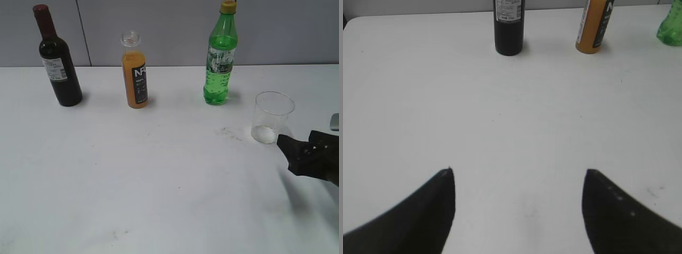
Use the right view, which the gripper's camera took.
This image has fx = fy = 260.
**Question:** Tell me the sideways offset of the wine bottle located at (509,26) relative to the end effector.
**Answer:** 0.015 m to the left

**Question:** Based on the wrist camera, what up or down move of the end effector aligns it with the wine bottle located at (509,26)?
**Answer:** 0.064 m up

